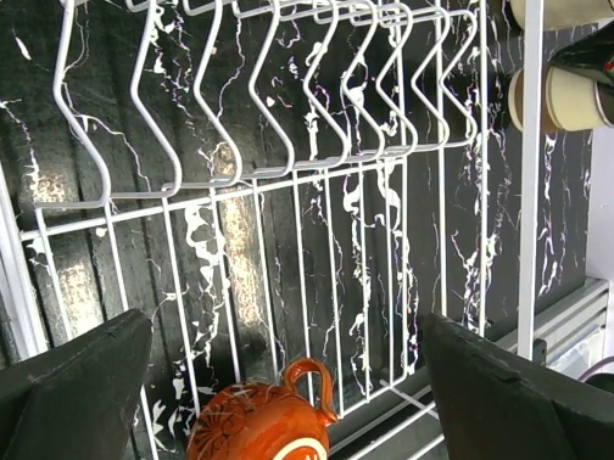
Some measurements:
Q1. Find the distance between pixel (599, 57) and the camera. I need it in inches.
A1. Approx. 15.1 inches

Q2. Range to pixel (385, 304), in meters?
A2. Approx. 0.411 meters

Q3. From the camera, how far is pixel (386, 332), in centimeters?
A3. Approx. 41.7 centimeters

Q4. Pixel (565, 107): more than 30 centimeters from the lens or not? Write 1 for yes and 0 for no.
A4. 1

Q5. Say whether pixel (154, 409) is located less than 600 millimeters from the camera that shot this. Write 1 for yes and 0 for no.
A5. 1

